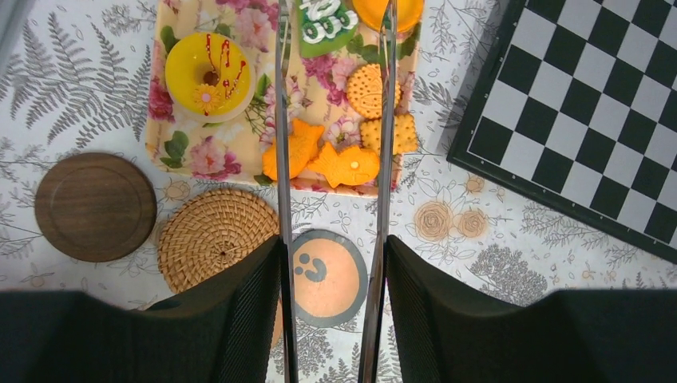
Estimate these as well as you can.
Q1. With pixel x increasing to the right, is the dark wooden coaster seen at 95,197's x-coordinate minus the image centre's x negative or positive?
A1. negative

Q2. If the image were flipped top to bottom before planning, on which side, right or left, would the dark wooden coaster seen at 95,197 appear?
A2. left

